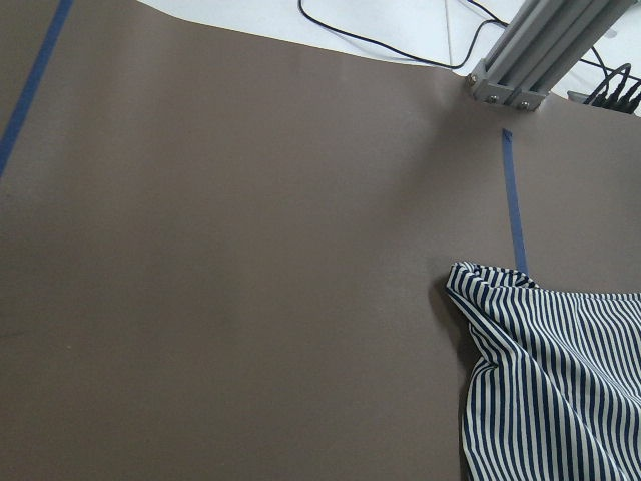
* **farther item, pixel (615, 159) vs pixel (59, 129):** pixel (615, 159)
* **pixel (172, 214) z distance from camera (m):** 0.334
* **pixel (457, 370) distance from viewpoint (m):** 0.334
